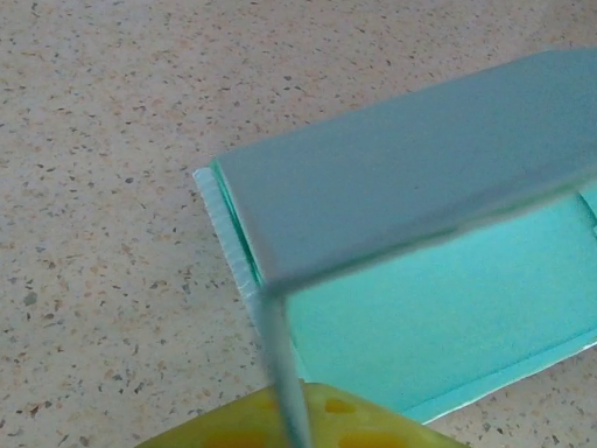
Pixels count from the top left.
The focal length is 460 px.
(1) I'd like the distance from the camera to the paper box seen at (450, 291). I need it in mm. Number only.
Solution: 191
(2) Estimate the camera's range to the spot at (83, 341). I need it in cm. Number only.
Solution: 15.6
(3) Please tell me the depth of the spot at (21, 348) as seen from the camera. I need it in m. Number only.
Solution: 0.151
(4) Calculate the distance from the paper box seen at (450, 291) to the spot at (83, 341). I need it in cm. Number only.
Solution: 14.4
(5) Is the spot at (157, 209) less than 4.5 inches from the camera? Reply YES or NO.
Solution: NO
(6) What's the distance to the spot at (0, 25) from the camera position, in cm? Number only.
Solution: 23.1
